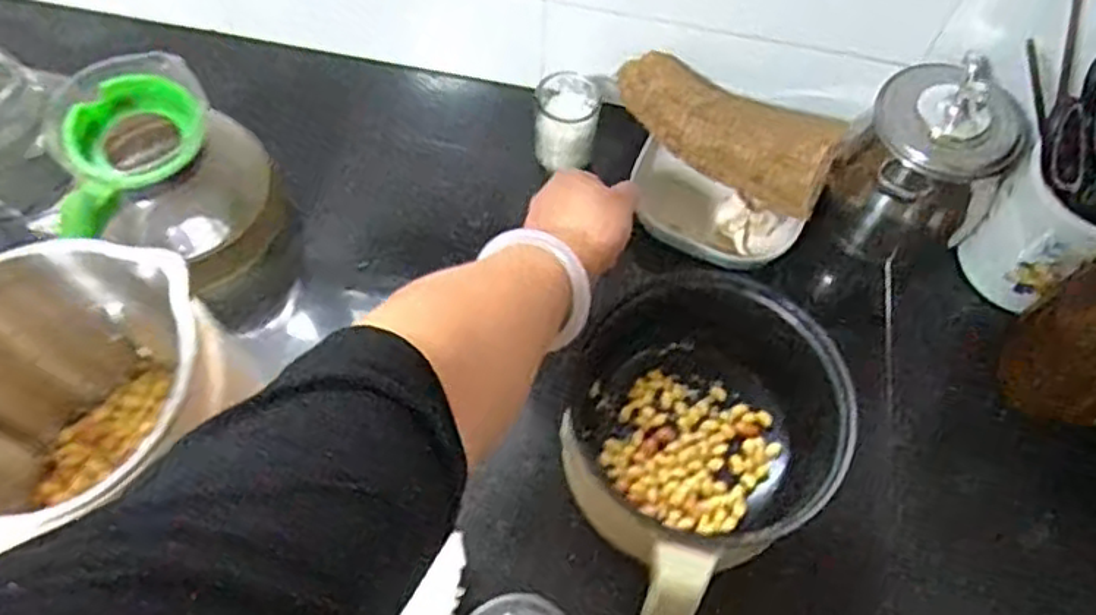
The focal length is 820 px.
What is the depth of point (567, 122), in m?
0.666
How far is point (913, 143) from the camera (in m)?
0.584
